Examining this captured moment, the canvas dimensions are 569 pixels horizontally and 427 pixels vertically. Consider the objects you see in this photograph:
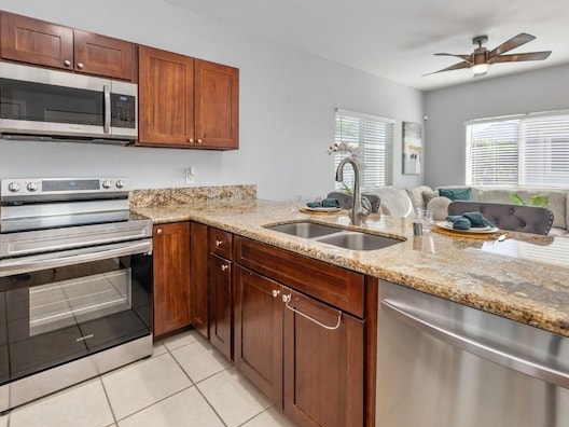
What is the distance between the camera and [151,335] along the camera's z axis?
6.91 feet

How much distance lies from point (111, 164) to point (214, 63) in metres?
1.21

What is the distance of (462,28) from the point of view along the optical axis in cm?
335

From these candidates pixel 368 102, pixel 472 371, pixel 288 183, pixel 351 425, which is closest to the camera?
pixel 472 371

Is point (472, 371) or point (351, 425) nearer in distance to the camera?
point (472, 371)

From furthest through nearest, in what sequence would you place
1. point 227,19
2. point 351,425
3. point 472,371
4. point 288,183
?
point 288,183, point 227,19, point 351,425, point 472,371

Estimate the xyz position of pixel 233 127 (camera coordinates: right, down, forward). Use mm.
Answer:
(-444, -741, 2806)

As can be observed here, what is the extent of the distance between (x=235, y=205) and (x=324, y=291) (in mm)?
1668

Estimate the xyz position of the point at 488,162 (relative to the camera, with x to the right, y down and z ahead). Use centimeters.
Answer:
(330, -83, 537)

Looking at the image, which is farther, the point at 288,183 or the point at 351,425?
the point at 288,183

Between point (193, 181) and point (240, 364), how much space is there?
5.63 ft

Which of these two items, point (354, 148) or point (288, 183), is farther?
point (288, 183)

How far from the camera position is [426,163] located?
6.06 m

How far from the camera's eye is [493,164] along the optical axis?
5.33 metres

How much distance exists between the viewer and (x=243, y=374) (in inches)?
74.3

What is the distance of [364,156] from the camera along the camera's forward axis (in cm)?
490

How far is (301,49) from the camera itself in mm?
3801

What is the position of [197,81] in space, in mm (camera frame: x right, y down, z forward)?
(-686, -1042, 2554)

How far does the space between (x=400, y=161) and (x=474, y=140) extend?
128cm

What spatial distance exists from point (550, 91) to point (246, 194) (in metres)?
4.56

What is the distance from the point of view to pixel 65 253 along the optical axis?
5.55 ft

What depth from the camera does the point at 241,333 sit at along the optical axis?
1.81 m

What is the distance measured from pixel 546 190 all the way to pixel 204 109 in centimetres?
475
